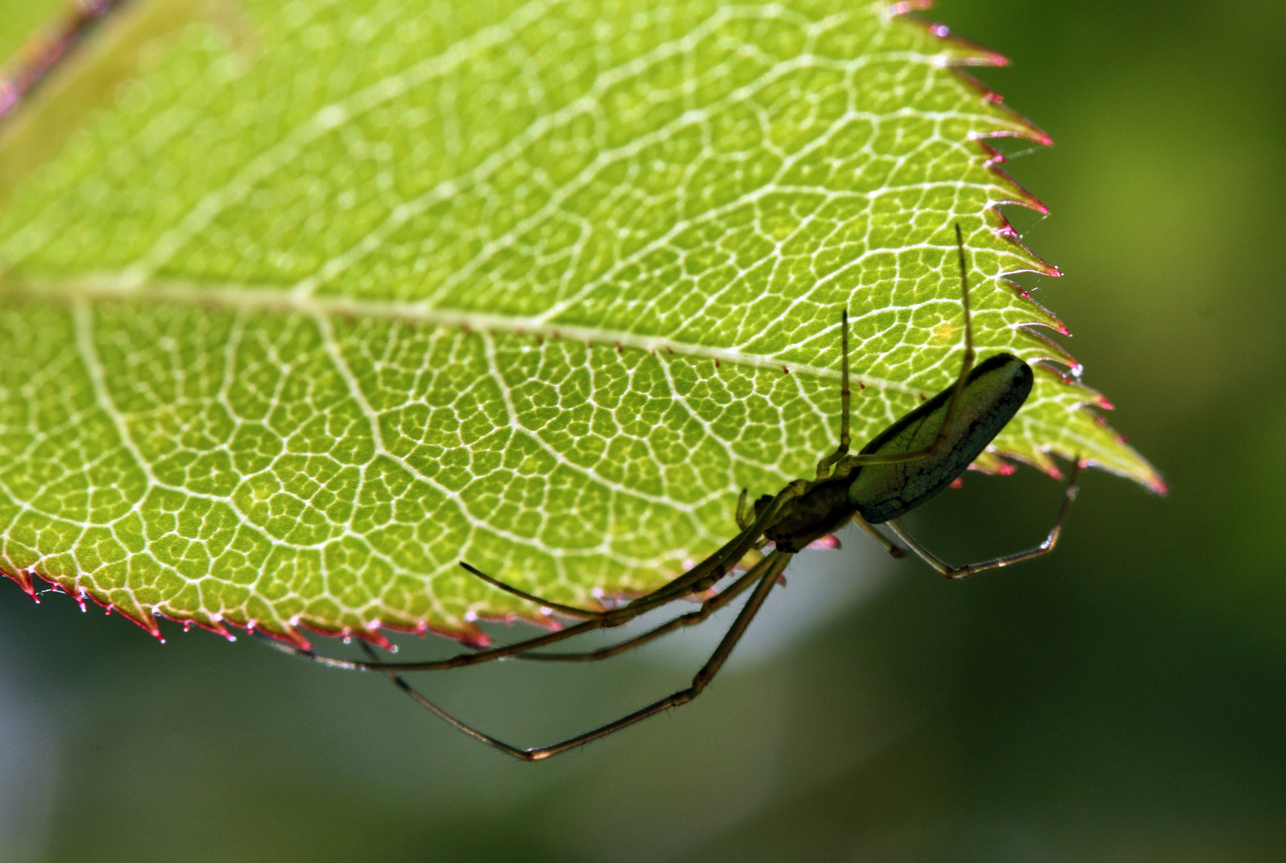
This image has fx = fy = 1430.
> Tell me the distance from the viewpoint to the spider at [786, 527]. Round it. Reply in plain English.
Measured from the camera, the spider at [786, 527] is 5 cm away.
